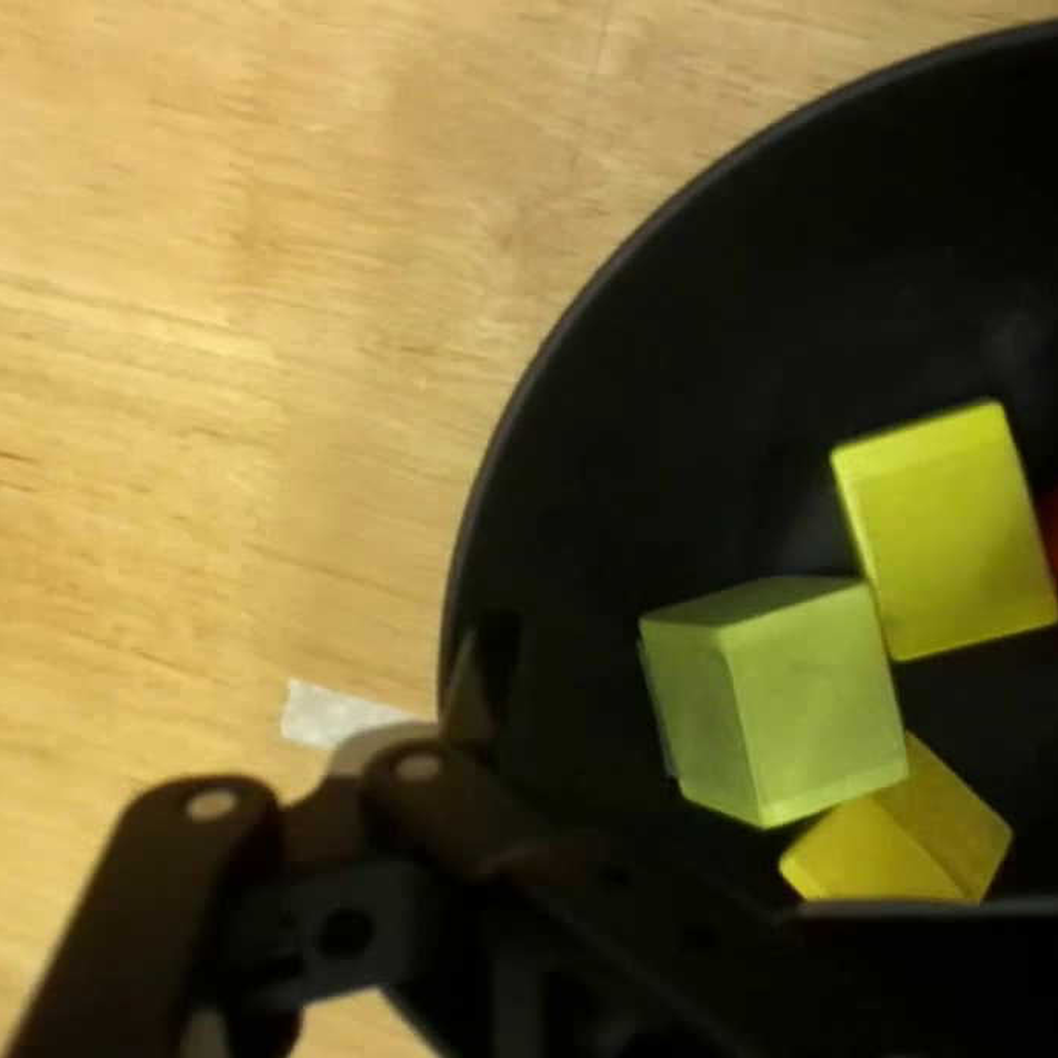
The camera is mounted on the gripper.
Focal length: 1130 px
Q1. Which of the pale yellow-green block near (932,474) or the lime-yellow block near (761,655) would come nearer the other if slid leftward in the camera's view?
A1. the pale yellow-green block

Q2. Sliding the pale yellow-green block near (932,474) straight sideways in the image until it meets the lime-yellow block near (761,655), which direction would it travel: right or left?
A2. left

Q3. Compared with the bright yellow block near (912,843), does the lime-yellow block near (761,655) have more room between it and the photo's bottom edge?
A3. yes

